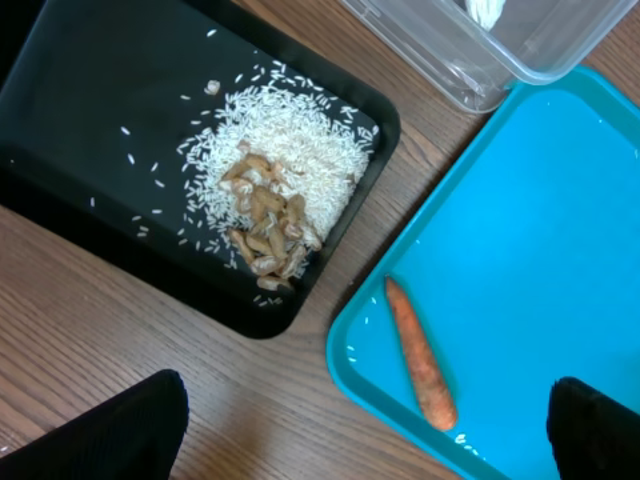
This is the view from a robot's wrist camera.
**Which one, the carrot or the black tray at pixel x=118, y=55, is farther from the gripper's fingertips?**
The black tray

**Tell me which way the teal tray at pixel x=586, y=262 should move sideways to be centred in the frame.**
Left

**To get to the teal tray at pixel x=586, y=262, does the carrot need to travel up or down in the frame?**
Up

